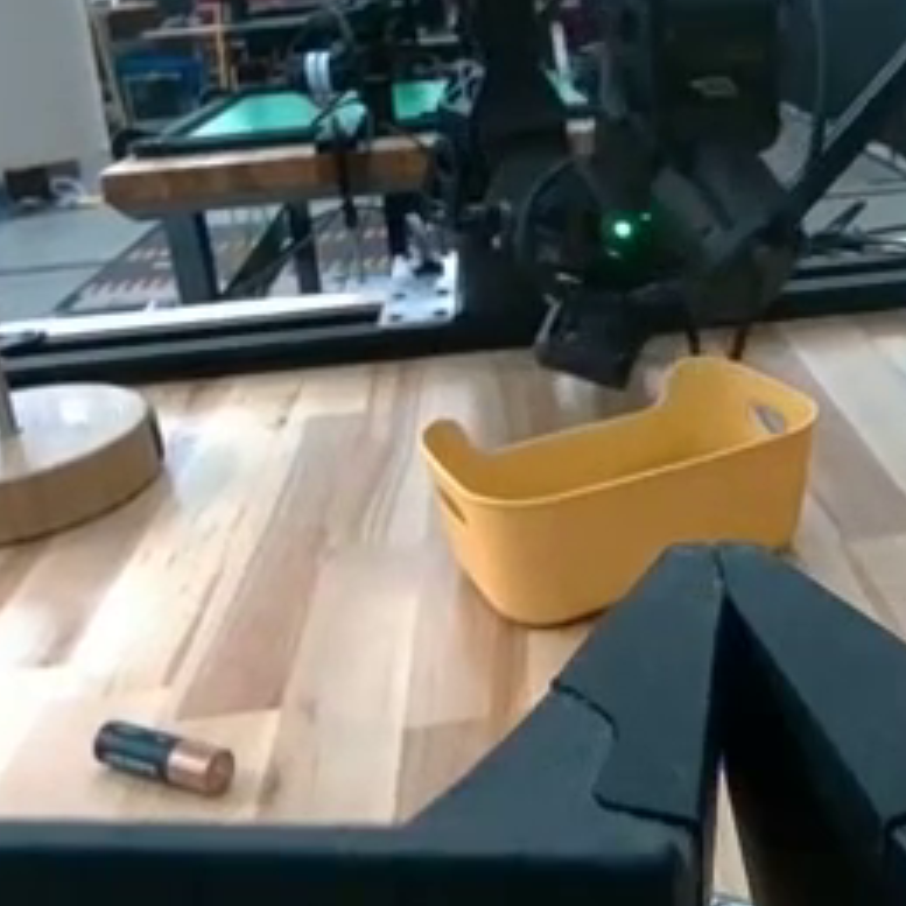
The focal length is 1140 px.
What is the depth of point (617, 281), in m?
0.645
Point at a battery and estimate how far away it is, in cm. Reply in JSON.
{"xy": [190, 764], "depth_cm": 36.4}
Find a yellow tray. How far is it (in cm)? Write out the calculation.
Location: (571, 501)
Endpoints: (449, 535), (808, 444)
Apparent size = sqrt((808 - 449)^2 + (535 - 444)^2) = 370 px
Real size: about 14.2 cm
Distance from the camera = focal length * real size / apparent size = 1140 * 14.2 / 370 = 43.8 cm
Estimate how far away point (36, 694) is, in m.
0.420
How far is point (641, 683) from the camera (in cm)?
7.4
